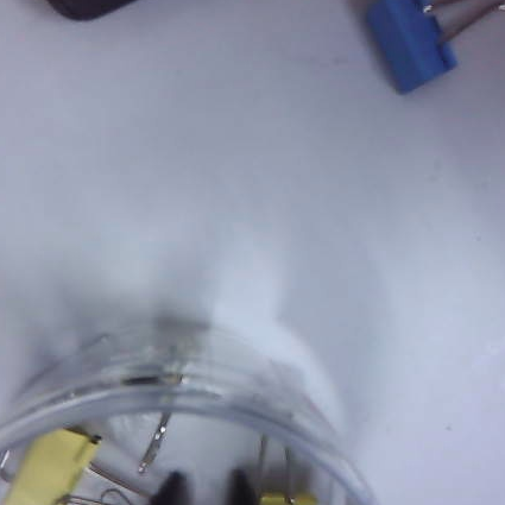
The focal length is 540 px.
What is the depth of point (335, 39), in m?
0.153
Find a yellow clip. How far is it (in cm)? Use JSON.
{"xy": [56, 459], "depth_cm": 14.7}
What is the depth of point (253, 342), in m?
0.158
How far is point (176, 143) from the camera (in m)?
0.150
